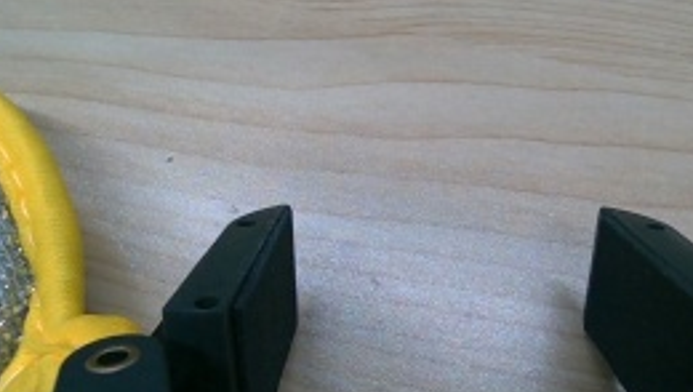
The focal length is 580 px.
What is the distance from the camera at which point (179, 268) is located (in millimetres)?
115

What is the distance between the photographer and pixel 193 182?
12.6cm

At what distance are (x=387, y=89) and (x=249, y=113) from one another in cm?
3.2

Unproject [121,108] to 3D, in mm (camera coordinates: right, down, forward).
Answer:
(-51, -20, 139)

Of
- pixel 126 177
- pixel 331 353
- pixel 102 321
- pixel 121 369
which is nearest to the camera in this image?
pixel 121 369

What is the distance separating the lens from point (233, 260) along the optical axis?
7.7 cm

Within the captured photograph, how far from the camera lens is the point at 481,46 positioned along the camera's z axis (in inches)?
5.63

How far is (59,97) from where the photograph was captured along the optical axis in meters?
0.14

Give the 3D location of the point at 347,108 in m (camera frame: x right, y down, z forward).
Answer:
(0.001, -0.020, 0.135)

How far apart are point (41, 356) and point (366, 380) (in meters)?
0.05

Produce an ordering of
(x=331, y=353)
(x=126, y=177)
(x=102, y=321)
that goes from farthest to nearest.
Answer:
1. (x=126, y=177)
2. (x=331, y=353)
3. (x=102, y=321)

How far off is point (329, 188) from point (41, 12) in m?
0.09

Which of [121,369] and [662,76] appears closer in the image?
[121,369]

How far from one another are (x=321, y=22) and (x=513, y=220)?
0.07m

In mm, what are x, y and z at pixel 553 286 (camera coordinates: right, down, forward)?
(40, 18, 108)

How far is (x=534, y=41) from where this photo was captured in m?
0.14

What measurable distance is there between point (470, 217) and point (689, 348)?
57 mm

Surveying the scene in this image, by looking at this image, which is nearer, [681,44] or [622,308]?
[622,308]

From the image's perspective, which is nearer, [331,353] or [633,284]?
[633,284]

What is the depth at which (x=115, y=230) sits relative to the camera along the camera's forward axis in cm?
12.1

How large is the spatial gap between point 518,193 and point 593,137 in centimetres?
2.4

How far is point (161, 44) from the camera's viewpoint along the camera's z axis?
149mm

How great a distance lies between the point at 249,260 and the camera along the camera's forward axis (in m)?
0.08
